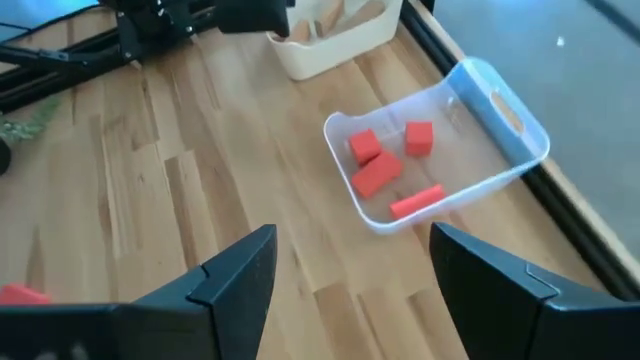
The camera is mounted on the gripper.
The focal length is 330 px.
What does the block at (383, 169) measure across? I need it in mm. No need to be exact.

34 millimeters

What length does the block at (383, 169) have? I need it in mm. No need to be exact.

62 millimeters

